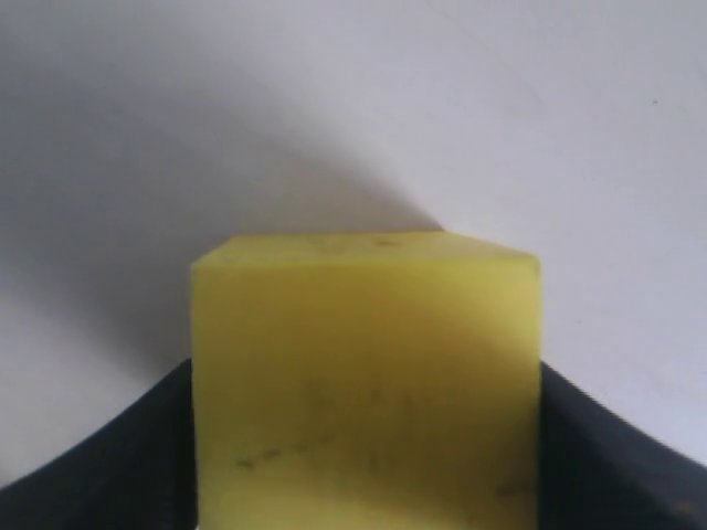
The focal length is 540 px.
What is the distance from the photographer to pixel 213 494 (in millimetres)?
76

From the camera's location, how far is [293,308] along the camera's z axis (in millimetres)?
88

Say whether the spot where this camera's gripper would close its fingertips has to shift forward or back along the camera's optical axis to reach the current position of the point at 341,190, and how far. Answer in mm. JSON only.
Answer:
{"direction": "forward", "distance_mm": 31}

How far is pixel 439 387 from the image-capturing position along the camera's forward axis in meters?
0.089

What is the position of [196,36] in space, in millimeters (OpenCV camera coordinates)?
(-41, -54, 144)

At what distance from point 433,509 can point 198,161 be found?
4.03 inches

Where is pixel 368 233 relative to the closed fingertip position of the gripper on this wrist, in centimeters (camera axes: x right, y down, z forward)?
(0.3, -3.7, 3.2)

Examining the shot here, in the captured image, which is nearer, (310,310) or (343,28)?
(310,310)

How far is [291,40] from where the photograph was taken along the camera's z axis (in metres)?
0.146

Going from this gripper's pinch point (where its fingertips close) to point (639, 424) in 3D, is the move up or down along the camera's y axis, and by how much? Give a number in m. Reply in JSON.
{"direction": "down", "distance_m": 0.021}

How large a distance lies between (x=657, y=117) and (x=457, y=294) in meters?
0.108

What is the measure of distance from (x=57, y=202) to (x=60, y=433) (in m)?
0.063

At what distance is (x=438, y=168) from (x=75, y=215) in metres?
0.098

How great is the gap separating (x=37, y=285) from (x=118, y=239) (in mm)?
24

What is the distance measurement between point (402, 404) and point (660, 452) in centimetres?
3.6

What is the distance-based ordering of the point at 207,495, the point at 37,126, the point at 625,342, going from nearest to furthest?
the point at 207,495 → the point at 37,126 → the point at 625,342

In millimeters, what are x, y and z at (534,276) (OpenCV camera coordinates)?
(30, 5, 91)

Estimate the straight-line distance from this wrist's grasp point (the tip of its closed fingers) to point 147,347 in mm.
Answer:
65

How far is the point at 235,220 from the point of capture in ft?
0.488

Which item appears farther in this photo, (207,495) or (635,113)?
(635,113)

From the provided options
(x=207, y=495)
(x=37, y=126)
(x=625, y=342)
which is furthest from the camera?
(x=625, y=342)

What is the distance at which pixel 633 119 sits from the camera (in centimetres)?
15.7

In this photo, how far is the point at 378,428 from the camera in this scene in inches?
3.49

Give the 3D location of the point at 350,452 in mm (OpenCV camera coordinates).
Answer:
(0, 34, 88)

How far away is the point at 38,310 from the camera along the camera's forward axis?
5.76 inches

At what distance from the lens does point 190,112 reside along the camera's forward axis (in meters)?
0.145
